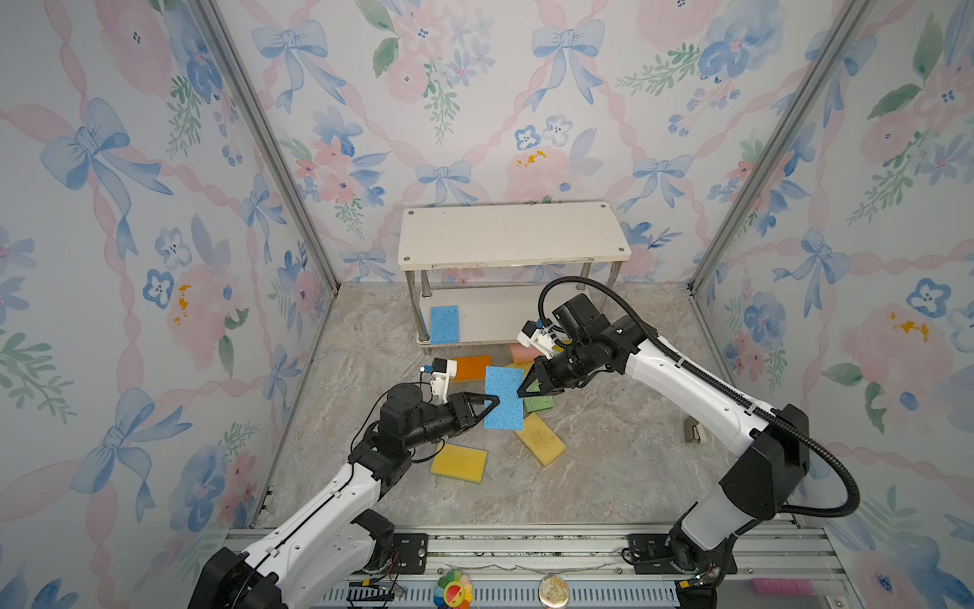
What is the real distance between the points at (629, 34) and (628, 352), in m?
0.659
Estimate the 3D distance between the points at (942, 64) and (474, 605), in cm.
118.3
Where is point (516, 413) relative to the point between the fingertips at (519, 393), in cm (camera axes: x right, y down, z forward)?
-0.7, 3.5, -1.8
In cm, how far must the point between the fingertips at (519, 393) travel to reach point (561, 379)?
10.8
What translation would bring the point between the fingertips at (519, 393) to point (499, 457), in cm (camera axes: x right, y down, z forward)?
-3.8, 17.3, 13.3
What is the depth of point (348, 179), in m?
0.987
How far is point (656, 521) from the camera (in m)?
0.799
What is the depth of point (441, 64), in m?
0.798
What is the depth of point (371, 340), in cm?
109.3
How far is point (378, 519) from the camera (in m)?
0.684
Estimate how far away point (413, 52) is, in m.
0.778
